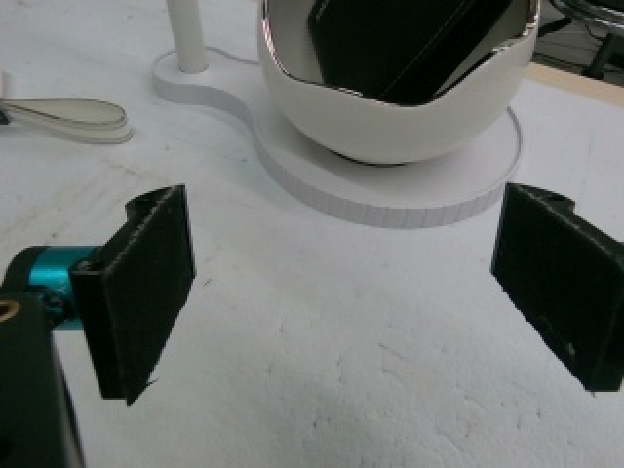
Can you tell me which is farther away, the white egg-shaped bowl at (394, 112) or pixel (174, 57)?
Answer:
That's pixel (174, 57).
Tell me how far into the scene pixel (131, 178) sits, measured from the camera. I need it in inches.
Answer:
I'd say 9.5 inches.
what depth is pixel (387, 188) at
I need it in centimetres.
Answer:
It's about 22.6 centimetres away.
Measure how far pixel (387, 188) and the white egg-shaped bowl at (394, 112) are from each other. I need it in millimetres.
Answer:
57 millimetres or so.
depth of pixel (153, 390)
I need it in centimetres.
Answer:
Around 16.5 centimetres.
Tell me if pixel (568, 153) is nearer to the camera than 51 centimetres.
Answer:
Yes
